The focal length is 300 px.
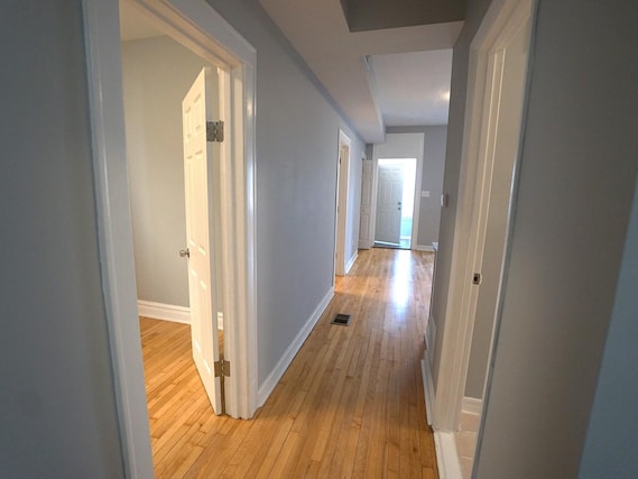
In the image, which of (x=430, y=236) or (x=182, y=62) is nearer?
(x=182, y=62)

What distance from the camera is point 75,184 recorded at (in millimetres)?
697

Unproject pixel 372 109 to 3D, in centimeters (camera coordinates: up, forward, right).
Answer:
(156, 357, 65)

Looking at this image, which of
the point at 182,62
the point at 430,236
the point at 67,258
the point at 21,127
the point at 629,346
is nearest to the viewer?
the point at 629,346

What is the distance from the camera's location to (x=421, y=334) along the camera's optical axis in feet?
9.36

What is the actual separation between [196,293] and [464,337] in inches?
63.8

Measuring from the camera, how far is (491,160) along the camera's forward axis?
4.48 feet

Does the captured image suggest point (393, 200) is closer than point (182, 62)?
No

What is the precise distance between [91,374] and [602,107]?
1217 millimetres

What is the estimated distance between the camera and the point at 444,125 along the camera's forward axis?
6126 mm

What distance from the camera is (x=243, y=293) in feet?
5.27

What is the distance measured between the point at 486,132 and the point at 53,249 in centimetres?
160

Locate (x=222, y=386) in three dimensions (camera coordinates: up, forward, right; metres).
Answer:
(-0.90, 1.80, -0.59)

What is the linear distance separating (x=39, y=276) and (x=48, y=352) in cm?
18

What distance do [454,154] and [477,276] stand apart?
76cm

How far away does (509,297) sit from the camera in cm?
78

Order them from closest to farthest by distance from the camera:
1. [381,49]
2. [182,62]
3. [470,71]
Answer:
[470,71] → [381,49] → [182,62]

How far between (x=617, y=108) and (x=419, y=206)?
20.9 ft

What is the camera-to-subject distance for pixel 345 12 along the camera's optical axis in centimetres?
161

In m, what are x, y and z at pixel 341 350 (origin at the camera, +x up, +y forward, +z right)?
(-0.95, 2.55, 0.19)

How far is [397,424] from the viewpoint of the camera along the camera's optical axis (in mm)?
1749

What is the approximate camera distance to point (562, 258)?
57cm

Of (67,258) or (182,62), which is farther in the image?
(182,62)
